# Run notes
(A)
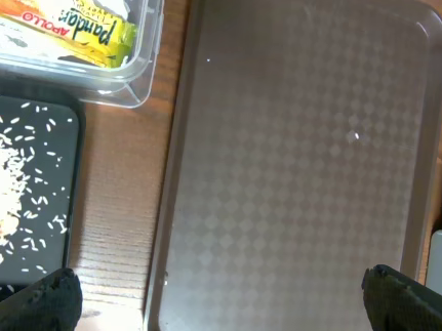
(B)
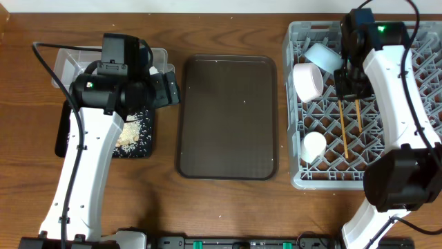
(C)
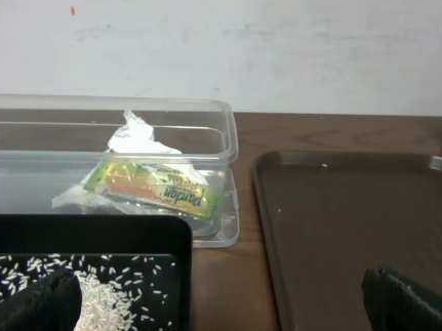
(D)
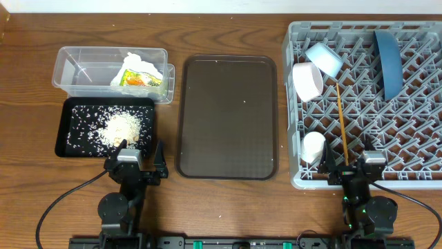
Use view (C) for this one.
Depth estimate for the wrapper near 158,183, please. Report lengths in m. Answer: 0.367
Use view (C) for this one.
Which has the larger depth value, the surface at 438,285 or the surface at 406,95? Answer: surface at 406,95
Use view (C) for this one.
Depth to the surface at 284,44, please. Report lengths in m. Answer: 0.565
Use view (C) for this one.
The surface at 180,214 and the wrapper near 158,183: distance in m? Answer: 0.050
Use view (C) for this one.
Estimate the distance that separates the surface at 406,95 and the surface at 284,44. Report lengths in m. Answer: 0.259
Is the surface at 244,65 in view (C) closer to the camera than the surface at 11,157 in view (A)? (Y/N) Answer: N
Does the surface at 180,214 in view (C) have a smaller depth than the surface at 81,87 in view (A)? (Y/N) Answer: N
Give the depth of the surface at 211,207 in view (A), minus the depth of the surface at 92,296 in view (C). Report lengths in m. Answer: 0.048
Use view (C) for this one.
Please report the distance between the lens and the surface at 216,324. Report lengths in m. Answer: 0.262
